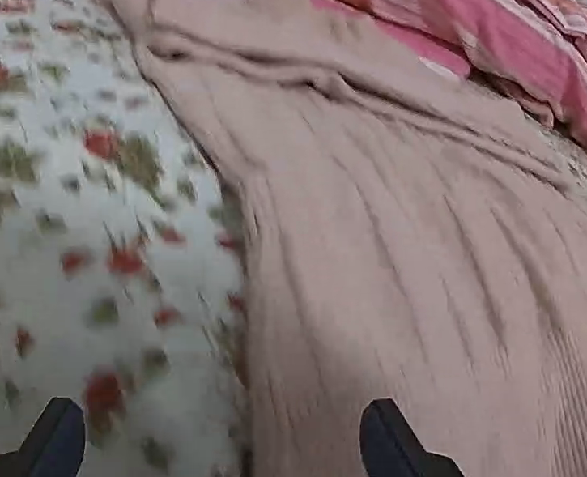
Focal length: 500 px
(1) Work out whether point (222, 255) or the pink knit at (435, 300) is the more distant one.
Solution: pink knit at (435, 300)
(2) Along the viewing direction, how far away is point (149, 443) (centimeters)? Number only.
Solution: 12.4
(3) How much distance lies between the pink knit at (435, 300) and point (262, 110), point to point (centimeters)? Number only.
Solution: 12.1
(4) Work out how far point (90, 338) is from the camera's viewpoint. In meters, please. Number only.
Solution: 0.130
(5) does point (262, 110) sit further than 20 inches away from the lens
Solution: no
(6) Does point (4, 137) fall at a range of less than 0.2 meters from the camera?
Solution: yes
